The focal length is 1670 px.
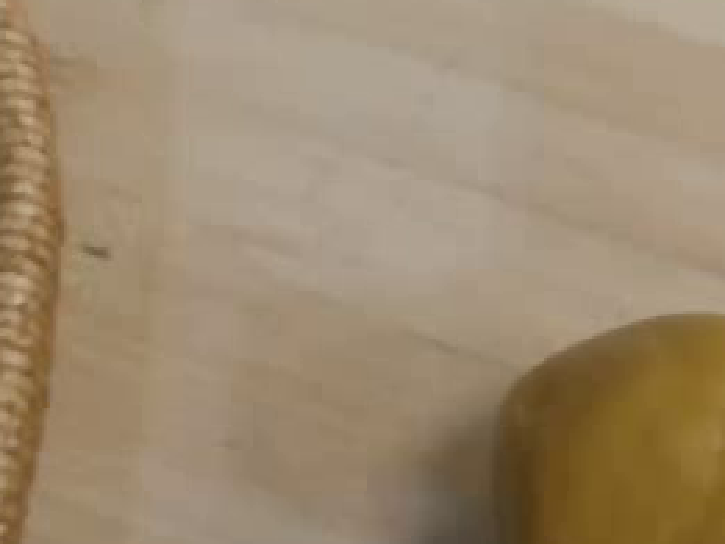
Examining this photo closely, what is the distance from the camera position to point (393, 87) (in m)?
0.334

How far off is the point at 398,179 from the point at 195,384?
0.187 feet

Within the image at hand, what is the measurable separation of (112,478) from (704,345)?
109 mm

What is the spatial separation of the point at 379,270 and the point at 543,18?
6.6 centimetres

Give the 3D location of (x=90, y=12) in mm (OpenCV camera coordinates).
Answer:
(-54, -52, 342)

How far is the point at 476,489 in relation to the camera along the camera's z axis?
29.7 centimetres

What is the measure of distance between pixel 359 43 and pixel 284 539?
104 millimetres

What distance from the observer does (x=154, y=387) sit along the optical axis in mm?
306

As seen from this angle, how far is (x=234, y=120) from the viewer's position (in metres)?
0.331

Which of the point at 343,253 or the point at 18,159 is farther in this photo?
the point at 343,253

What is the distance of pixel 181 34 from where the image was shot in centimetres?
33.9

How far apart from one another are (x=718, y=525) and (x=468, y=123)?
0.117 meters

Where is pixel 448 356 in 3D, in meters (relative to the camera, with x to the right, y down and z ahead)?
(0.016, 0.016, 0.308)

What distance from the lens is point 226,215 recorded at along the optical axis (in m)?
0.322

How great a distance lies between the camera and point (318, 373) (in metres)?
0.307

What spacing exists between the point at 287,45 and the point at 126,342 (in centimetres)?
7.1

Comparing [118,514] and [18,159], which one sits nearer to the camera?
[18,159]

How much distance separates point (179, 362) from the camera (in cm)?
30.8

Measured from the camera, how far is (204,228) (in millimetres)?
320

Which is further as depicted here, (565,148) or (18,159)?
(565,148)

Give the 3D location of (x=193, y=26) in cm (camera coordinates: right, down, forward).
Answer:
(-3.4, -4.9, 34.0)
